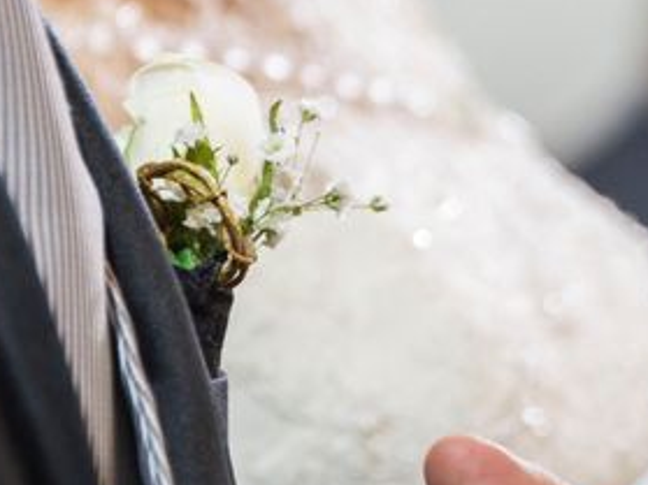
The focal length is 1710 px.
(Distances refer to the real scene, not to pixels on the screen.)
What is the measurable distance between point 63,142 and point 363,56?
0.67 meters

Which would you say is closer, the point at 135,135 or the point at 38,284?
the point at 38,284

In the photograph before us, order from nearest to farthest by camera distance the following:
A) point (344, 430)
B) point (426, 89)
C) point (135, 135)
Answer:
1. point (135, 135)
2. point (344, 430)
3. point (426, 89)

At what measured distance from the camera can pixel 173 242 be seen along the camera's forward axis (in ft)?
1.86

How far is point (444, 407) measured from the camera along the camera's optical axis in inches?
35.4

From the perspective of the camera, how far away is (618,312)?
3.46 ft

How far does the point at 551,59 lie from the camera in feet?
10.8

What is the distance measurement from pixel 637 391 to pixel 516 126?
0.27 meters

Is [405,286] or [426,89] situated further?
[426,89]

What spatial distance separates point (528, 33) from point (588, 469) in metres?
2.38

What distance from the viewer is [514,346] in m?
0.95

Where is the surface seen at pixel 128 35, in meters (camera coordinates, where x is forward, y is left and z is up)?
(0.95, 0.11, 0.11)

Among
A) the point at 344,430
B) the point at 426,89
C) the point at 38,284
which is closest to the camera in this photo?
the point at 38,284

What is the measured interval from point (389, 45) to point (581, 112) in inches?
85.5

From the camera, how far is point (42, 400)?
1.39 feet

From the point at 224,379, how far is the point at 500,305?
1.39 feet

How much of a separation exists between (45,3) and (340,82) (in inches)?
8.6

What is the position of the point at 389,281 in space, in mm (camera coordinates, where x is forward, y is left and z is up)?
(930, -35, -21)

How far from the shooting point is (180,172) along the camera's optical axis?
1.84 ft

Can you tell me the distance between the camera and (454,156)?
109cm

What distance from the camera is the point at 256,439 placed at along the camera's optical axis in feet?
2.89

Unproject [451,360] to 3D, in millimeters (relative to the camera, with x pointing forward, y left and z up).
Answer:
(916, -68, -63)
